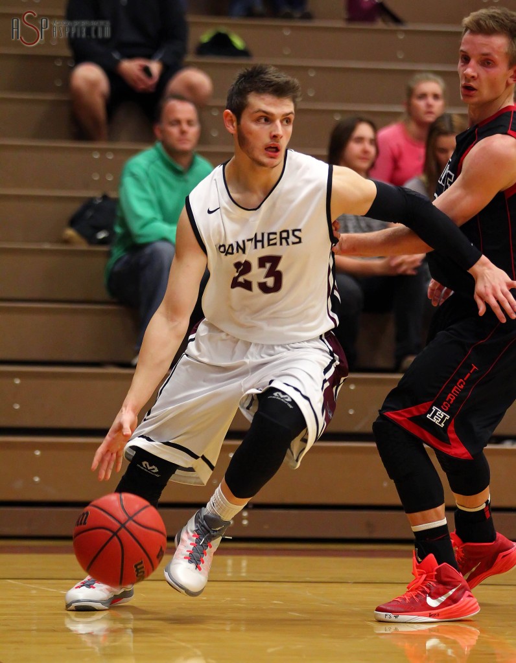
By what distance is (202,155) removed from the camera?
512 inches

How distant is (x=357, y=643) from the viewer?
18.3ft

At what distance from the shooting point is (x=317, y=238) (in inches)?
262

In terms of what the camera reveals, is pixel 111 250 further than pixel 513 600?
Yes

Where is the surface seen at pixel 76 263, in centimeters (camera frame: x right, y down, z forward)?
(-116, -44, 1164)

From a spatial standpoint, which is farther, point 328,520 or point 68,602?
point 328,520

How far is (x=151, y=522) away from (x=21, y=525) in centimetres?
388

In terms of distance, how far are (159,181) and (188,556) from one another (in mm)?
5076

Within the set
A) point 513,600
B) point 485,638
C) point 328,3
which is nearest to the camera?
point 485,638

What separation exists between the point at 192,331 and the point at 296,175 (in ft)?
2.96

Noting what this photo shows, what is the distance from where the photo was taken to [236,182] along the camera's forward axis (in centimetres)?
682

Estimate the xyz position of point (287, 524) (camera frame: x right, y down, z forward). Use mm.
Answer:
(162, 1061, 9937)

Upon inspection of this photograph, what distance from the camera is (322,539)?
395 inches

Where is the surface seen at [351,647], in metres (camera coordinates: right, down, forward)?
(0.28, 0.96, 5.50)

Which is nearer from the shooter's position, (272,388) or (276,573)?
(272,388)

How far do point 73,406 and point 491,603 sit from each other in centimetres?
379

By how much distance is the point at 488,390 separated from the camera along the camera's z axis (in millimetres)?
6547

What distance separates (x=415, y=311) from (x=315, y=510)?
4.28 ft

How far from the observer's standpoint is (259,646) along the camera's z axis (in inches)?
215

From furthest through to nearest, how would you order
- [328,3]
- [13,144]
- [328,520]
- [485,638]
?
1. [328,3]
2. [13,144]
3. [328,520]
4. [485,638]

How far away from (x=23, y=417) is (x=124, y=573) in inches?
176

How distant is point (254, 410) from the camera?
21.4 feet

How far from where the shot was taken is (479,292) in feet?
20.5
